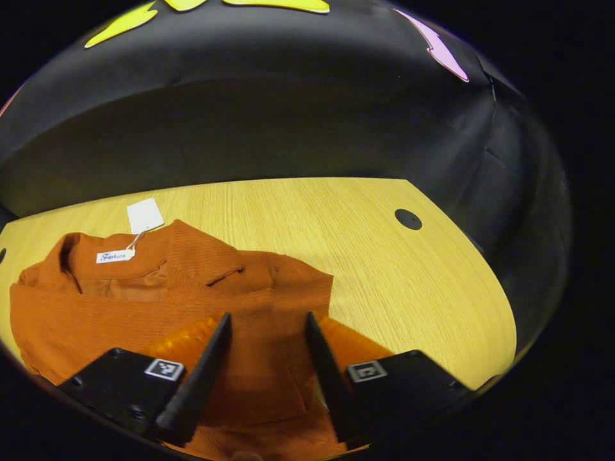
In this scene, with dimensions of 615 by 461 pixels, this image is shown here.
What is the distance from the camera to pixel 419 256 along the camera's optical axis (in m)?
0.284

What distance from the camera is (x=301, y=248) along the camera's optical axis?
0.825ft

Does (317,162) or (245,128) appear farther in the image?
(317,162)

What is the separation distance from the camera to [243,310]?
14.8 centimetres

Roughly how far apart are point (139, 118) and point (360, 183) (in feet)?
1.269

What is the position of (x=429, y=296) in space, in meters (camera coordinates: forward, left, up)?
(0.226, -0.167, -0.096)

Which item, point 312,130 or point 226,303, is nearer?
point 226,303

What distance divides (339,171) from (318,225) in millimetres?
118

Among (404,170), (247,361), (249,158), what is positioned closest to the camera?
(247,361)

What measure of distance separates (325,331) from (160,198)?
29.8 cm

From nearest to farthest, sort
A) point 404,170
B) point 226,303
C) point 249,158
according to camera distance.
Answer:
1. point 226,303
2. point 249,158
3. point 404,170

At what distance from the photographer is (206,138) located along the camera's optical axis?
0.210m

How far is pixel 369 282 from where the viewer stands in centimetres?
22.8

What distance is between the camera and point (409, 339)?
0.569ft

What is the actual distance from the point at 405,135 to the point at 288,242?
289 mm

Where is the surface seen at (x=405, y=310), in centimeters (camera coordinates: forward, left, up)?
(20.3, -11.9, -10.3)

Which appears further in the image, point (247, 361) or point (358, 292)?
point (358, 292)

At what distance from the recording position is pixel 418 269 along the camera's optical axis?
260mm

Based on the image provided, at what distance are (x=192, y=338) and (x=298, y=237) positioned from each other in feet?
0.640

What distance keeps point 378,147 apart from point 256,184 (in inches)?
8.50

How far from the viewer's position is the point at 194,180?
259 mm

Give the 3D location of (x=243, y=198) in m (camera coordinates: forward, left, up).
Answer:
(0.288, 0.093, 0.054)

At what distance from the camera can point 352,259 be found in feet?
0.833
